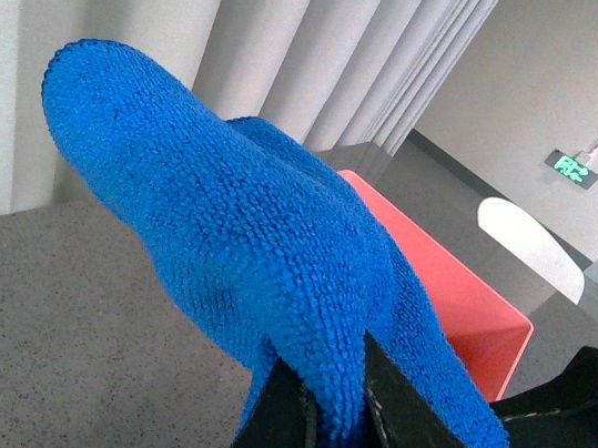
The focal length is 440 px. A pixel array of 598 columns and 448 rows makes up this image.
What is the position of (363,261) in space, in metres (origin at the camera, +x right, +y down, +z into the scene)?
(0.015, 0.009, 0.103)

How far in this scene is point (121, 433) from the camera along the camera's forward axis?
346 mm

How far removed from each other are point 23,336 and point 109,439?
0.121 metres

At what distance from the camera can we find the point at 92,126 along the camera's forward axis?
11.5 centimetres

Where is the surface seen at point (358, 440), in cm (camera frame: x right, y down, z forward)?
(1.0, 3.5, 7.0)

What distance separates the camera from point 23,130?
406mm

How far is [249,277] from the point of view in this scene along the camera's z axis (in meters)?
0.084

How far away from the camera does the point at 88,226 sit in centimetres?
50.8

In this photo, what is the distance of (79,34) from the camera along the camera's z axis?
0.406 m

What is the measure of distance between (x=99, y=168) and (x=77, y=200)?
1.580 feet

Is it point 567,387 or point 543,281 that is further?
point 543,281

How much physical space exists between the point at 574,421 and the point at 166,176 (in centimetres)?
24.4

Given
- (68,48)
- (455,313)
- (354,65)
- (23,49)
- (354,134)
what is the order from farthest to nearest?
(354,134)
(354,65)
(455,313)
(23,49)
(68,48)

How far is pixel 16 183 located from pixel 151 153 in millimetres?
426

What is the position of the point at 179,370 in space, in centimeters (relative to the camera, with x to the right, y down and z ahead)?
(-11.4, 14.0, 41.3)

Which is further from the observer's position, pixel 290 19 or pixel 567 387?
pixel 290 19

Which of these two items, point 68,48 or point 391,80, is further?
point 391,80

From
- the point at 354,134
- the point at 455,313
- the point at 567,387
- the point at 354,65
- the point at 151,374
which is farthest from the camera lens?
the point at 354,134

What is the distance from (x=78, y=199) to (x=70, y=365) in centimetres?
24.0

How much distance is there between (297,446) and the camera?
2.41 inches

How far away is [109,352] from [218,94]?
0.365m

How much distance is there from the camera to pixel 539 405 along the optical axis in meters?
0.236

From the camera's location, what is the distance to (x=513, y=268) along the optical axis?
936 millimetres
